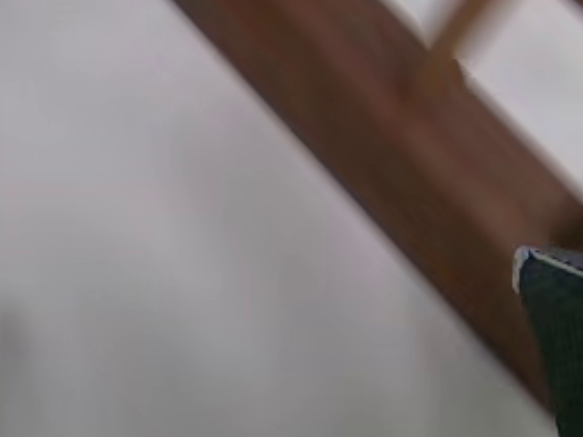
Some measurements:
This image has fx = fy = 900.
**Question:** what is distance of pixel (167, 399) to the camera
Answer in meters. Just the number.
**Answer:** 0.130

**Question:** I'm trying to figure out if pixel (251, 278) or pixel (169, 422) is closer to the camera. Which?
**Answer:** pixel (169, 422)

**Question:** How far does the camera sit from pixel (351, 35), in meters? Just the number.
**Answer:** 0.166

**Question:** For this image, determine the depth of pixel (367, 401). Answer in meters. Just the number.
**Answer:** 0.143

**Question:** If I'm looking through this camera, how far away is pixel (208, 178), in meters? Just the number.
**Answer:** 0.159

**Question:** What is the depth value of pixel (379, 249), in meters? Just the number.
**Answer:** 0.165

